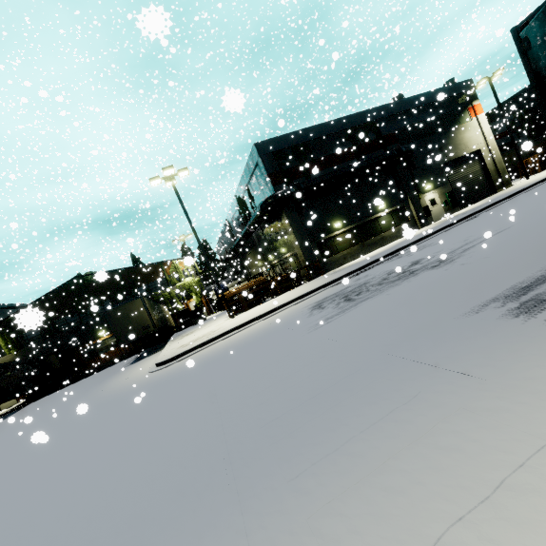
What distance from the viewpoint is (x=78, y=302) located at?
34483mm

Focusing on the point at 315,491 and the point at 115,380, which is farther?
the point at 115,380

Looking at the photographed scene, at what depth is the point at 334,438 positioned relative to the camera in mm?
3469

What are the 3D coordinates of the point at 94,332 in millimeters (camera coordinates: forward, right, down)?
(34549, -19797, 6652)

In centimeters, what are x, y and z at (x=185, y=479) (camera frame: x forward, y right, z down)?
(403, -115, 275)

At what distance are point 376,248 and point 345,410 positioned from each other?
2245 centimetres

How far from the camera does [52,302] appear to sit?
3405 centimetres

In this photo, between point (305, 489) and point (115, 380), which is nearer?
point (305, 489)

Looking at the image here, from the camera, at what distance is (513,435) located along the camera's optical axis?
2.45 m

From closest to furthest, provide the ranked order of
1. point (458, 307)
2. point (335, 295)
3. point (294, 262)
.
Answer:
point (458, 307), point (335, 295), point (294, 262)

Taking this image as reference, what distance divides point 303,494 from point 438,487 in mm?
1234

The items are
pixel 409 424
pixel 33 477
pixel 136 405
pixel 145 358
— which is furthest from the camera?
pixel 145 358

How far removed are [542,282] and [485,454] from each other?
4280 mm

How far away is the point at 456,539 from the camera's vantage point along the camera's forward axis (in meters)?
1.89

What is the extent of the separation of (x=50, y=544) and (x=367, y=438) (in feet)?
14.1

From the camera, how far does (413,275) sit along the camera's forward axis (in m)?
10.2

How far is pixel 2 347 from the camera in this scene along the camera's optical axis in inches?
1277

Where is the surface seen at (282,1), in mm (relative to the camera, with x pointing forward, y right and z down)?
(13365, 457, -11649)

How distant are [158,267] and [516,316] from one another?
121ft

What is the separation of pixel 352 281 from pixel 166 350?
37.0 feet

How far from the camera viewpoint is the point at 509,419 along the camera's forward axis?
2628 millimetres

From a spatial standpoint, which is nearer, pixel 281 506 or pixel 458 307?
pixel 281 506

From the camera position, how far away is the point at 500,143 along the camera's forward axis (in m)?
59.1
